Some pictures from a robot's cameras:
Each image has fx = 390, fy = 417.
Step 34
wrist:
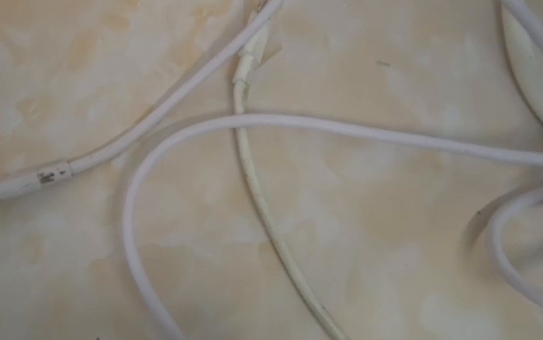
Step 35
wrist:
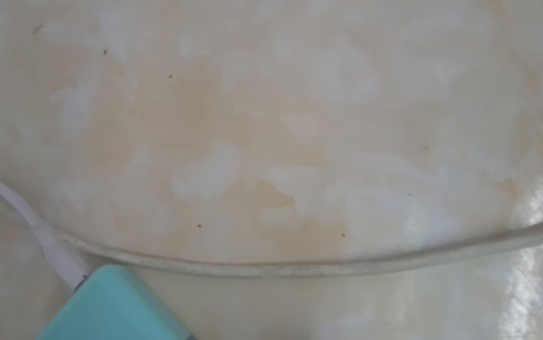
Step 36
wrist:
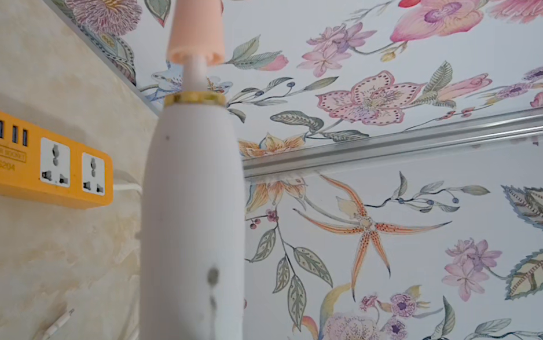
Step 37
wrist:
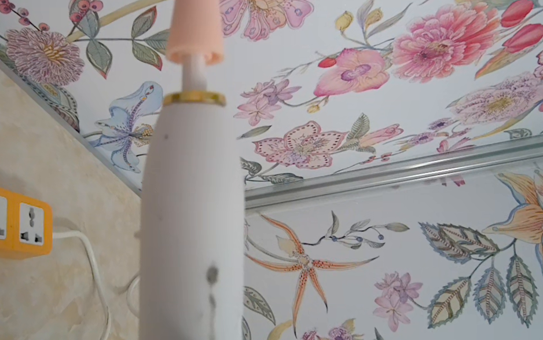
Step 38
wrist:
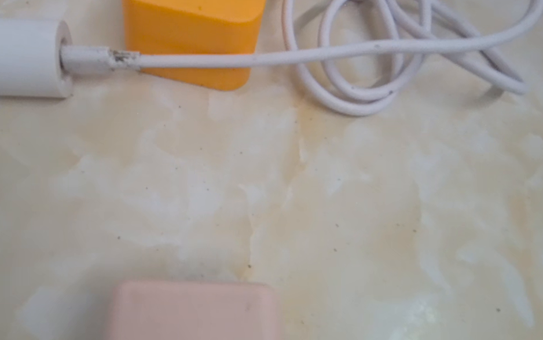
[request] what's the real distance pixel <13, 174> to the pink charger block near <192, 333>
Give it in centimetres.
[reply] 7.9 centimetres
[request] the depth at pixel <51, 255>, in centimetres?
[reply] 10.4 centimetres
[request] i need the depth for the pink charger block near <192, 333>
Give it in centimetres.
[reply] 8.1 centimetres
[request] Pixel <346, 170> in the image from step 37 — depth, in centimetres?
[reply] 81.1 centimetres
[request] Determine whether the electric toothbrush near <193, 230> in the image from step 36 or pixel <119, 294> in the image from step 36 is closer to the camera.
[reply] the electric toothbrush near <193, 230> in the image from step 36
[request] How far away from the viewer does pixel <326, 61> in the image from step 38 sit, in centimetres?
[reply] 14.8 centimetres
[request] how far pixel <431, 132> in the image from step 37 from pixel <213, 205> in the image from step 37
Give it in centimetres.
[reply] 71.8 centimetres
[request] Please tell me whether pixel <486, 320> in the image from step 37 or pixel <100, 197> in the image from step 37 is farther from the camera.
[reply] pixel <486, 320> in the image from step 37
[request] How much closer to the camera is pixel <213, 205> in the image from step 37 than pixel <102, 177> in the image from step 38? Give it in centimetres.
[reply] 4.6 centimetres
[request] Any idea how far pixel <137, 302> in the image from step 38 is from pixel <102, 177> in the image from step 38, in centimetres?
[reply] 5.1 centimetres
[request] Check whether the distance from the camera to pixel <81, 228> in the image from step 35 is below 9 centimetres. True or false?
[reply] false
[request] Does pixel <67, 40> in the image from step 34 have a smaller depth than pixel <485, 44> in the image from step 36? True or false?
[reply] true
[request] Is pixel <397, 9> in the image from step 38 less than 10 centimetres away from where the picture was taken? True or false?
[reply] false
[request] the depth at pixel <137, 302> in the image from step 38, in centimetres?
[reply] 8.2 centimetres
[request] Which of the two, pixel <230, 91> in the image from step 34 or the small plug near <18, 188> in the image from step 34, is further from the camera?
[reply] pixel <230, 91> in the image from step 34
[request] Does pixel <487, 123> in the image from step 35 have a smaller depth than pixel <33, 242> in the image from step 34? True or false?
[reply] false
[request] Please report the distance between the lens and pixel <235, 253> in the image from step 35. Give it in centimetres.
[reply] 12.9 centimetres
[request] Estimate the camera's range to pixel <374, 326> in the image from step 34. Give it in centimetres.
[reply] 13.2 centimetres
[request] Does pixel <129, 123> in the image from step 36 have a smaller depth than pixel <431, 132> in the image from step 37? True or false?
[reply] true
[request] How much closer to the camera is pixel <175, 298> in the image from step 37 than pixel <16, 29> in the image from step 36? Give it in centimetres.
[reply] 23.4 centimetres
